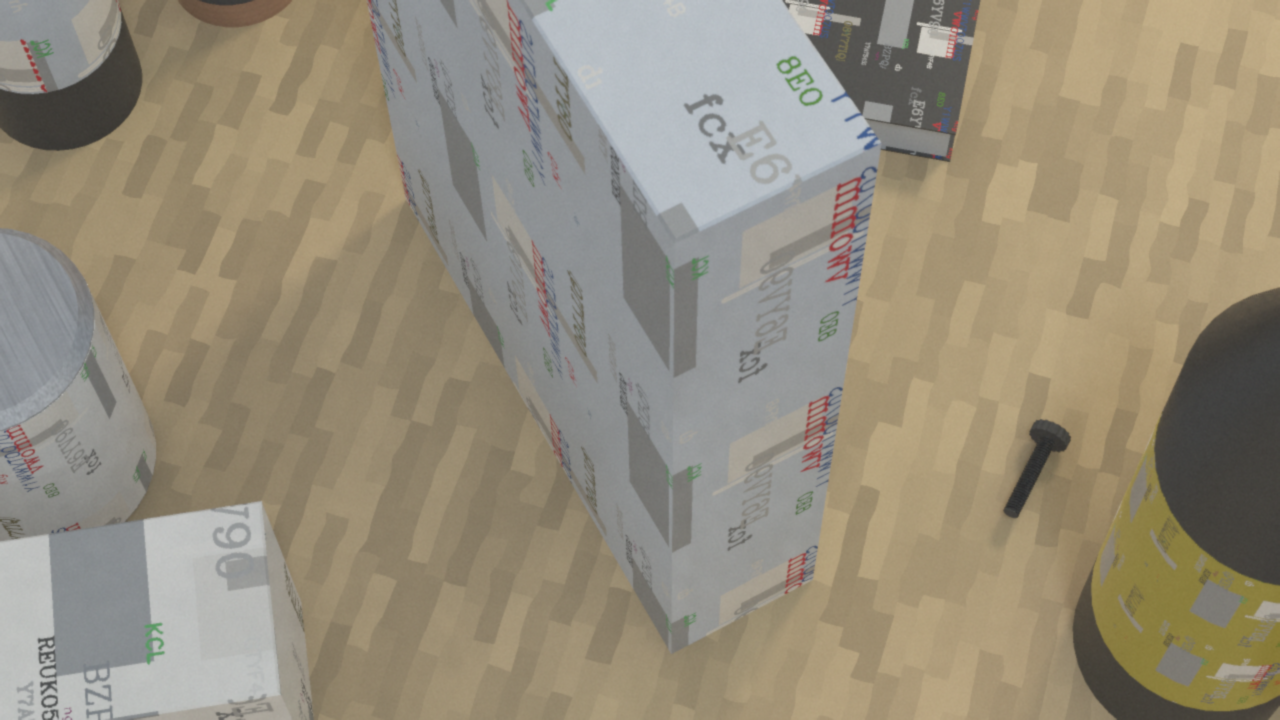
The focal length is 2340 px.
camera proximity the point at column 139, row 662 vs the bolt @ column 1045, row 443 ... point at column 139, row 662
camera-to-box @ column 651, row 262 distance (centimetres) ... 57.2
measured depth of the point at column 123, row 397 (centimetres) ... 78.2
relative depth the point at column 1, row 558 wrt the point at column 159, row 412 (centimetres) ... -12.3
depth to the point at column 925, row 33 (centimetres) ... 88.9
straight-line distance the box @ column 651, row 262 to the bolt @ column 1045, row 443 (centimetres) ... 29.4
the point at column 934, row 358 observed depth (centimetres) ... 85.1
